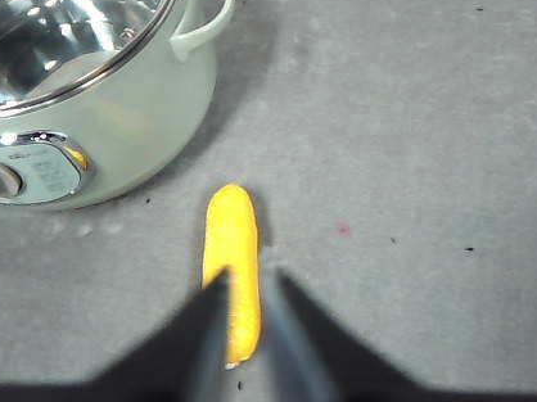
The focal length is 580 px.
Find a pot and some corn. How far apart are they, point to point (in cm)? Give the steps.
Pot: pixel (145, 132), depth ~ 41.2 cm
Corn: pixel (230, 244), depth ~ 39.6 cm
Difference across the image ~ 9.9 cm
Depth difference = 41.2 - 39.6 = 1.6 cm
Straight-line distance = sqrt(difference across the image**2 + depth difference**2) = sqrt(9.9**2 + 1.6**2) = 10.0 cm
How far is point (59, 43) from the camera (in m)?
0.506
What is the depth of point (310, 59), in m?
0.524
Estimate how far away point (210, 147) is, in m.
0.486
